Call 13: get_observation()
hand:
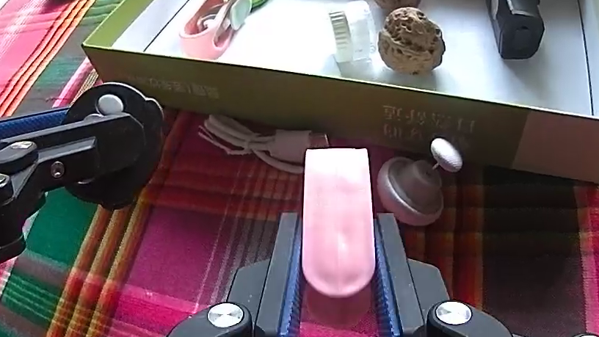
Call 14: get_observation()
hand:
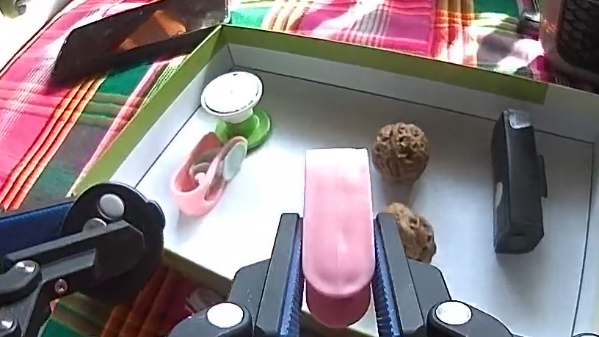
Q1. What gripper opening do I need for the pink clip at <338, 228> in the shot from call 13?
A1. Around 2 cm across.

